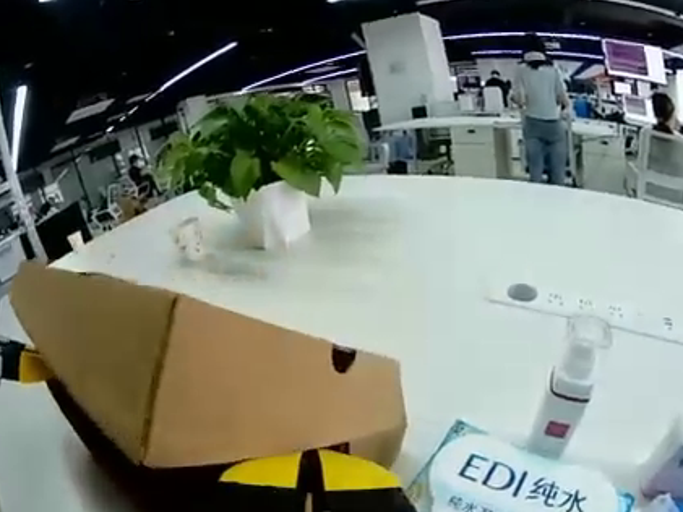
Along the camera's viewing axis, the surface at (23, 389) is 13.2 inches out.
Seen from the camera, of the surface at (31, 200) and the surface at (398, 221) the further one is the surface at (31, 200).
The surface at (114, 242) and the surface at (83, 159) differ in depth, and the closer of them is the surface at (114, 242).
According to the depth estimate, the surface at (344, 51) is 214.9 inches from the camera.
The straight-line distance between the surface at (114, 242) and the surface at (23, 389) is 33.8 inches.
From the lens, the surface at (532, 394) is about 9.8 inches away.
